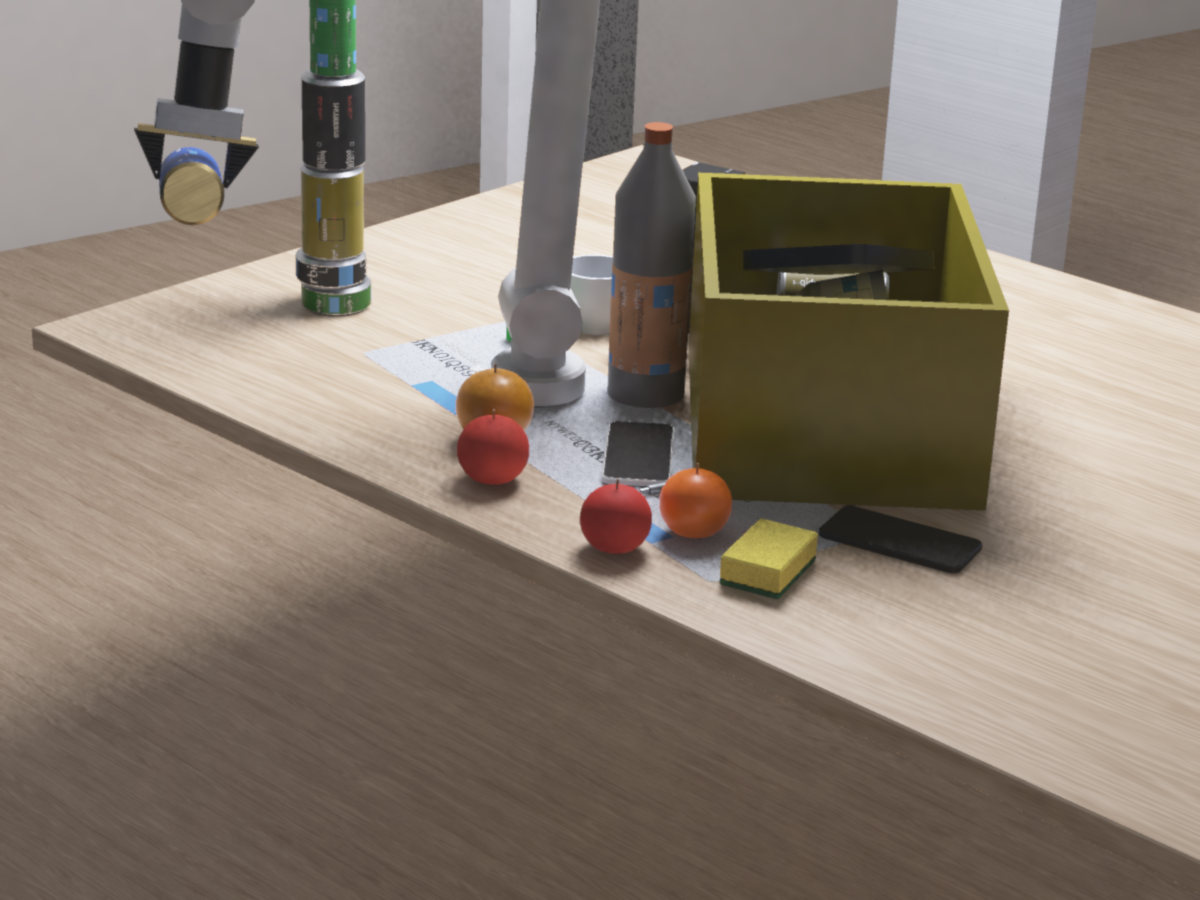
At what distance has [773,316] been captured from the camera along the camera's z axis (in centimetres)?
233.9

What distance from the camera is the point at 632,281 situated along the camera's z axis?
2574mm

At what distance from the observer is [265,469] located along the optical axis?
3.85 meters

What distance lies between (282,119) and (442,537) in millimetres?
2810

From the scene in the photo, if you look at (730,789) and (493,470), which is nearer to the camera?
(493,470)

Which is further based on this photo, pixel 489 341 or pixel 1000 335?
pixel 489 341

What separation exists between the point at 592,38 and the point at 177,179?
0.46m

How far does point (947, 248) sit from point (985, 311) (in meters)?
0.37

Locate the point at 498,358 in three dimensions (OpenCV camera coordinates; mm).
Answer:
(-114, -103, 2654)

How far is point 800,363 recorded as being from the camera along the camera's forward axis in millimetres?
2359

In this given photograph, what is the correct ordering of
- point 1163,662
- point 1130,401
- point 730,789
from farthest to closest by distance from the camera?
point 730,789 > point 1130,401 > point 1163,662

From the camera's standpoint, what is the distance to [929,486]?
7.914 ft

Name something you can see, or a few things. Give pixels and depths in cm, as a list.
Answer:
- bottle (651, 277): 256.6 cm

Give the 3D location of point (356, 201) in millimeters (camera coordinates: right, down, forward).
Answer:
(-288, -294, 2800)

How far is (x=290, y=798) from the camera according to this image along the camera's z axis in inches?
117.24

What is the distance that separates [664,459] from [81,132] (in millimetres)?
2602

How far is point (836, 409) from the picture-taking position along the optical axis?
237.9cm

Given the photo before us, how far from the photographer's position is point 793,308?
7.660 ft
